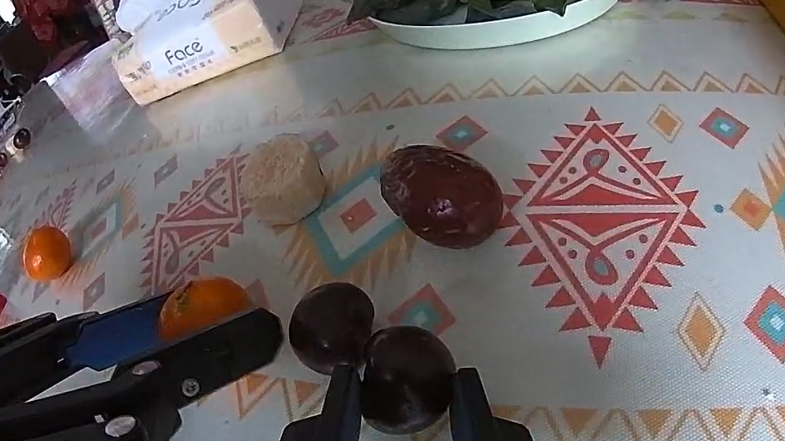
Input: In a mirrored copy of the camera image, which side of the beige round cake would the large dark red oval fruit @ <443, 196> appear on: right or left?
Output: Left
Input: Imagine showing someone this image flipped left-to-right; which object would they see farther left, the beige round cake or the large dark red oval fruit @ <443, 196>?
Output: The large dark red oval fruit
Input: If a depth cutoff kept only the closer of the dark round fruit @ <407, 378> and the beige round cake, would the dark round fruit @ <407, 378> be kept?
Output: Yes
